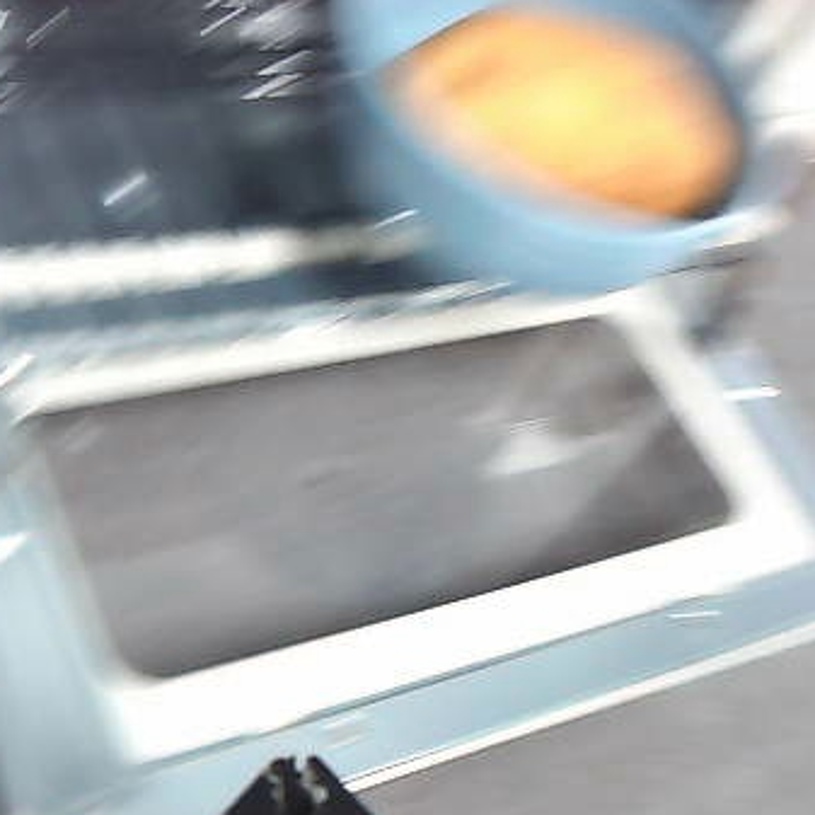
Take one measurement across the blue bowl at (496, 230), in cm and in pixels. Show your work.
Actual size ≈ 13.4 cm
Edge pixels: (349, 142), (763, 142)
Size in the image = 763 - 349 = 414 px
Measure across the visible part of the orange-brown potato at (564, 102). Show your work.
Actual size ≈ 11.2 cm
Edge pixels: (400, 59), (739, 149)
Size in the image = sqrt((739 - 400)^2 + (149 - 59)^2) = 351 px
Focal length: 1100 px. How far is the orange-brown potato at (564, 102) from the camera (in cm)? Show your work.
Depth = focal length * actual size / size in the image = 1100 * 11.2 / 351 = 35.1 cm
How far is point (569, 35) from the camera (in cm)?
33.8
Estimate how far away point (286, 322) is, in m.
0.37
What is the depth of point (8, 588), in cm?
27.3
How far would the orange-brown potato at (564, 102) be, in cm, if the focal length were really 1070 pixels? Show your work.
Depth = focal length * actual size / size in the image = 1070 * 11.2 / 351 = 34.1 cm
